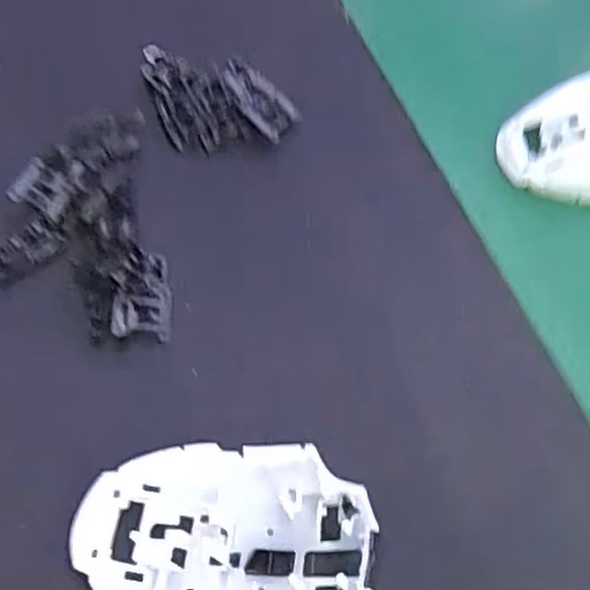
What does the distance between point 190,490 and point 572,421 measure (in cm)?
17.4

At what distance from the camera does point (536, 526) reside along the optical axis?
29.7 centimetres

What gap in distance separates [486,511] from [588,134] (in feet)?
0.664

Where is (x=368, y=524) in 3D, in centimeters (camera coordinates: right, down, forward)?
(2.7, 8.4, 25.5)

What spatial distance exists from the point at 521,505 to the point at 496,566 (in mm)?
28

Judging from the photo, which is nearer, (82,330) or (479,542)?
(479,542)

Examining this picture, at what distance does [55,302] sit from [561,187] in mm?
276

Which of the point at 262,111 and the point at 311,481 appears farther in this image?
the point at 262,111

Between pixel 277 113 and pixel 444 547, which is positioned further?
pixel 277 113

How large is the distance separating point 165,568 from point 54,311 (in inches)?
5.51

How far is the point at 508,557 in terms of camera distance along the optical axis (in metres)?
0.292

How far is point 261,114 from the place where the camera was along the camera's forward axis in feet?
1.224

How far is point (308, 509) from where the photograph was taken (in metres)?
0.282

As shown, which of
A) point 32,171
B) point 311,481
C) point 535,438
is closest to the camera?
point 311,481

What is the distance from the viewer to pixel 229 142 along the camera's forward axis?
14.90 inches

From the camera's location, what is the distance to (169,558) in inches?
11.15

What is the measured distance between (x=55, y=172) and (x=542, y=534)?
0.295m

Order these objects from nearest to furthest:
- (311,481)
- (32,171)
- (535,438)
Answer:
(311,481) < (535,438) < (32,171)

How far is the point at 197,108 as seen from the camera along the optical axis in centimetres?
37.7

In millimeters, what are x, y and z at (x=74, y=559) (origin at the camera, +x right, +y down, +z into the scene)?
(-84, 101, 269)

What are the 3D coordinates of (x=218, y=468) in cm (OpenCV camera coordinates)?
(-3.2, 7.2, 29.0)

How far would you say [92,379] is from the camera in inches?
13.46

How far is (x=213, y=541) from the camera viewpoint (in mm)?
287
